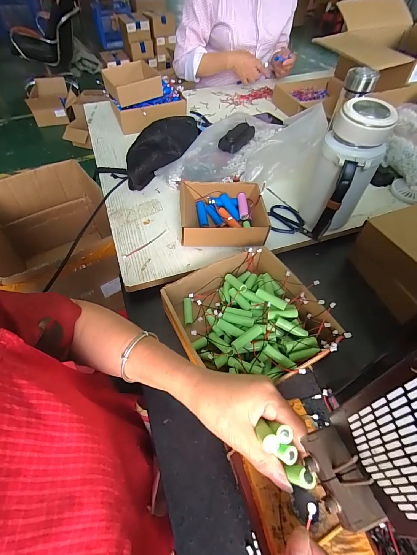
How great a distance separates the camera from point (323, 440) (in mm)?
218

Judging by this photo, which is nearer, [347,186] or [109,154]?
[347,186]

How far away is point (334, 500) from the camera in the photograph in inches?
8.01

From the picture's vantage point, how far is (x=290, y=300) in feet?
1.550

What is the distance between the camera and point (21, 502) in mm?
189

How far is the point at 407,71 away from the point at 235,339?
968 millimetres

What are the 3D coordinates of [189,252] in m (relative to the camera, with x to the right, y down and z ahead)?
(-0.038, -0.050, 0.544)

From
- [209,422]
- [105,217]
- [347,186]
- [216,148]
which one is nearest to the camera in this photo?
[209,422]

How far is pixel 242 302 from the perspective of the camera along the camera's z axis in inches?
18.81

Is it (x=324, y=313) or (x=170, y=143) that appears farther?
(x=170, y=143)

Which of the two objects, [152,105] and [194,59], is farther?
[194,59]

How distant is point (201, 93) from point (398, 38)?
29.56 inches

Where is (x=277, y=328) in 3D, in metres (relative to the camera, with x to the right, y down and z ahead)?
(0.103, 0.075, 0.448)

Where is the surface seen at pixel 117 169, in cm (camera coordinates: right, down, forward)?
(-23.6, -27.9, 70.3)

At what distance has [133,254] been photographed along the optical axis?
0.533 meters

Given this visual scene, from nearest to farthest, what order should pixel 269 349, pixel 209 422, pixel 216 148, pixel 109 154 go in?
pixel 209 422, pixel 269 349, pixel 216 148, pixel 109 154

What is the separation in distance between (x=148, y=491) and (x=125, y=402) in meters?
0.117

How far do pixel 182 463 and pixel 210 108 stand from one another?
3.308 feet

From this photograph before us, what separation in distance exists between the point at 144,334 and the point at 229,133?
55.1 centimetres

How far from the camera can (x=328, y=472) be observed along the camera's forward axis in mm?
211

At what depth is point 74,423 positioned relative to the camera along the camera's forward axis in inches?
9.44

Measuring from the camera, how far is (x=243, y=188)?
0.596m

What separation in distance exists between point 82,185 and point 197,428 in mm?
770
